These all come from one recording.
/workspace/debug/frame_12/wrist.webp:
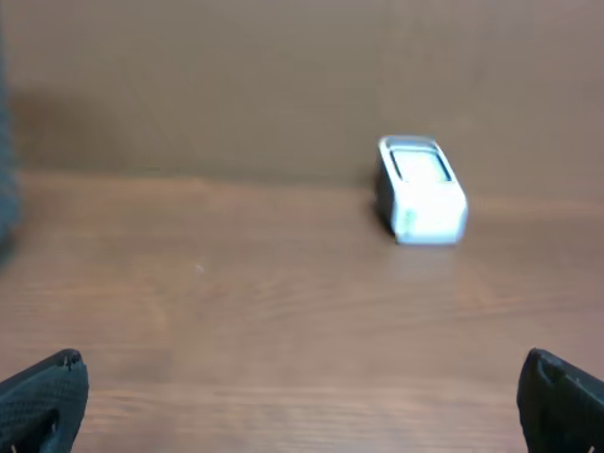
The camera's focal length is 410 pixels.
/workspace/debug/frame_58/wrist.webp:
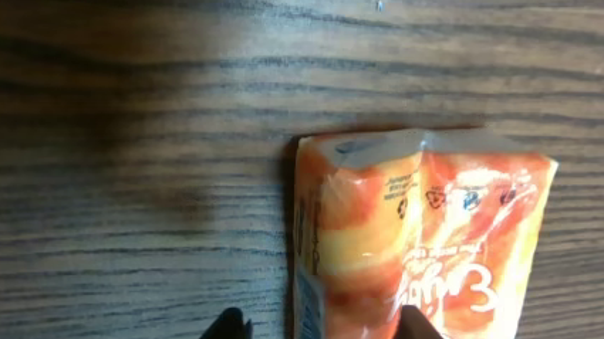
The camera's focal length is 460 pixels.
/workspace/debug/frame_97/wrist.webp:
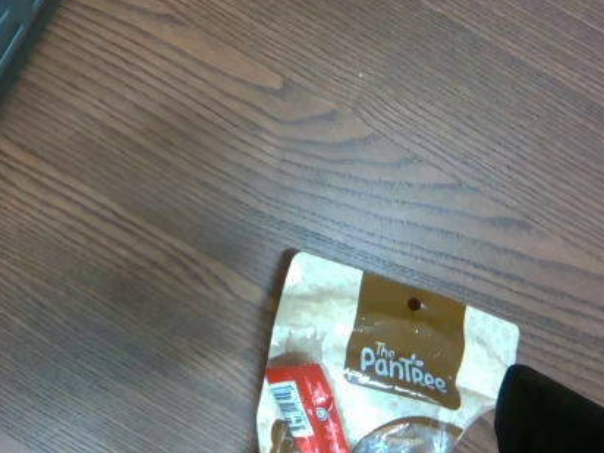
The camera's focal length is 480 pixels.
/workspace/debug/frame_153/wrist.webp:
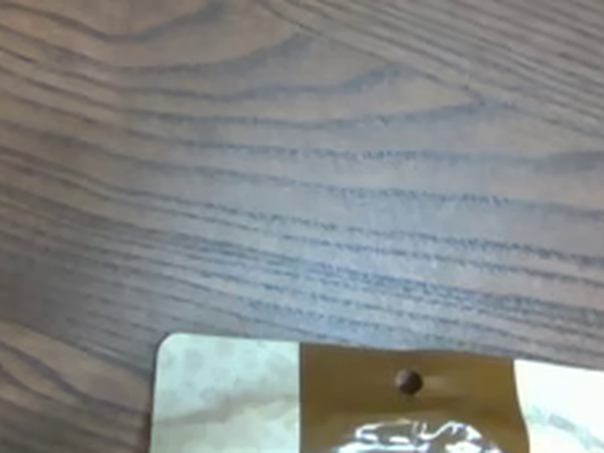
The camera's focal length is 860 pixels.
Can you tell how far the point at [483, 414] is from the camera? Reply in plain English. I'd estimate 10.7 inches.
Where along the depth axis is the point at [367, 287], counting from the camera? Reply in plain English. It's 11.1 inches away.
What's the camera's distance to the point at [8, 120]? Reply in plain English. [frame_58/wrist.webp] Depth: 3.6 inches.
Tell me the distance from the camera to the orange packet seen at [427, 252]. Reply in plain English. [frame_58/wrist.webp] Its depth is about 3.7 inches.
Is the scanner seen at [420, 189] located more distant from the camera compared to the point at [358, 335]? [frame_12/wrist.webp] yes
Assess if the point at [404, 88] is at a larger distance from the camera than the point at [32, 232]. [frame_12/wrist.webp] yes
